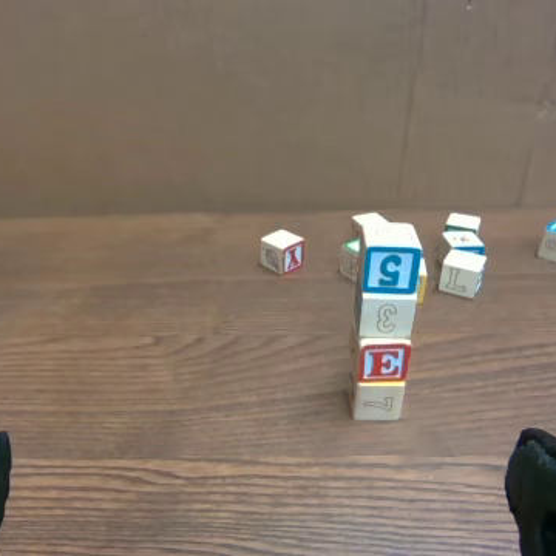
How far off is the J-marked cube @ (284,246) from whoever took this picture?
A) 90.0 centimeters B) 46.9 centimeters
B)

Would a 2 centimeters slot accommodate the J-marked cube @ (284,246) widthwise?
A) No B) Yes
A)

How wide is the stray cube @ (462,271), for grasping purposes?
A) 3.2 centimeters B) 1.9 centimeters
A)

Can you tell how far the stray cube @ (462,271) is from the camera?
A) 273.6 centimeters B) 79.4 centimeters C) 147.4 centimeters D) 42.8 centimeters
D)

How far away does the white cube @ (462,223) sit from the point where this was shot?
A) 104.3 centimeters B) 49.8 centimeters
B)

